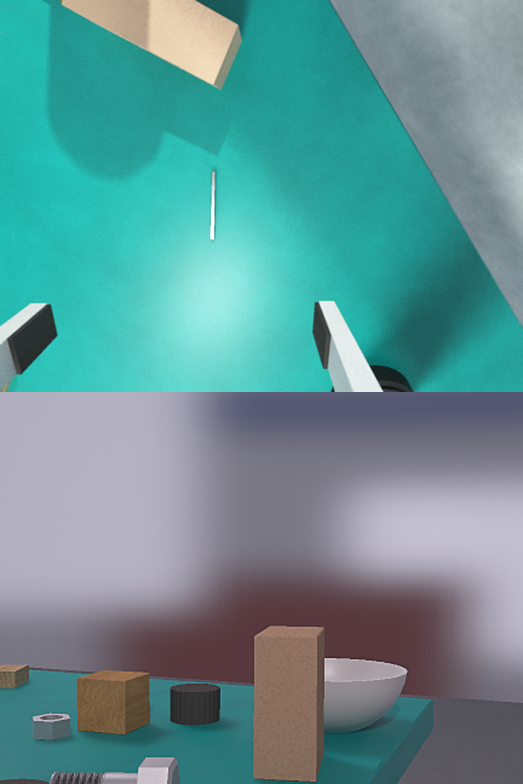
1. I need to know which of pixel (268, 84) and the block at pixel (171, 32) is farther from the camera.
pixel (268, 84)
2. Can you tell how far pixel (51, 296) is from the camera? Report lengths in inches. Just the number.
10.0
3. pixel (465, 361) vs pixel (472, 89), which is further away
pixel (472, 89)
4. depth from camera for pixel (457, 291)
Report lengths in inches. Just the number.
10.0
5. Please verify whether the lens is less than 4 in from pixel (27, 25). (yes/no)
No
